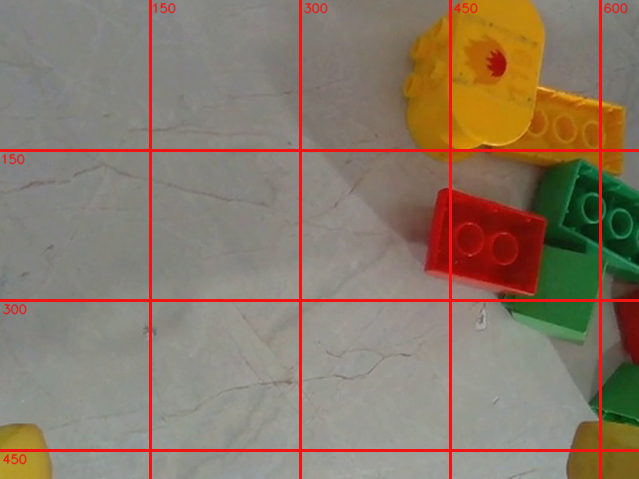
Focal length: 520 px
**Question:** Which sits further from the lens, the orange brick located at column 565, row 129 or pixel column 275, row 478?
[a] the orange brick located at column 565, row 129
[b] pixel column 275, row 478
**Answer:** [a]

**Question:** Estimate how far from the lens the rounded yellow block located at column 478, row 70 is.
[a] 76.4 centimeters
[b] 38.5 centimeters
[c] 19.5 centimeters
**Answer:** [c]

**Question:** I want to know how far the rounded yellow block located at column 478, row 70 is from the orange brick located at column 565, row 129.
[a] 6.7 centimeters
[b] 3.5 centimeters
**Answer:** [a]

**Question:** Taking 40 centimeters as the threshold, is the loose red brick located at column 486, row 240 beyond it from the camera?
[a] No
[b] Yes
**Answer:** [a]

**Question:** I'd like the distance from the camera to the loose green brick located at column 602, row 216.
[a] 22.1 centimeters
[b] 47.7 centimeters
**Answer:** [a]

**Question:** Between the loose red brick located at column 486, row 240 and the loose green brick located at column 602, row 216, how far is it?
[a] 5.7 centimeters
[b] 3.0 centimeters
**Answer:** [a]

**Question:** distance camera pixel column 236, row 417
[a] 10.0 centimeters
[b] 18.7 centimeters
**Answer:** [b]

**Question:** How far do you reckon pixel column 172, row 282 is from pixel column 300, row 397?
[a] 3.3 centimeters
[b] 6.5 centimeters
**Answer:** [b]

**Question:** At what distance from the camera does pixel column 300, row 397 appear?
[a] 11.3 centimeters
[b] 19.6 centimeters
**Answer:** [b]

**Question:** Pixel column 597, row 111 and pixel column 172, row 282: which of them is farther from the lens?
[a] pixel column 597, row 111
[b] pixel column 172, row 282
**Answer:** [a]

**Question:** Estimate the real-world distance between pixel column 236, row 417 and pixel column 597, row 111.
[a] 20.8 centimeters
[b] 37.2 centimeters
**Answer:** [a]

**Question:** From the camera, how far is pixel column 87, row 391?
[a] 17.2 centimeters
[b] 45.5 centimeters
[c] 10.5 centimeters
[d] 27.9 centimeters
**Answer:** [a]

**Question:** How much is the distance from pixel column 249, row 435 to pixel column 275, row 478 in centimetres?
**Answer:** 1.9 centimeters

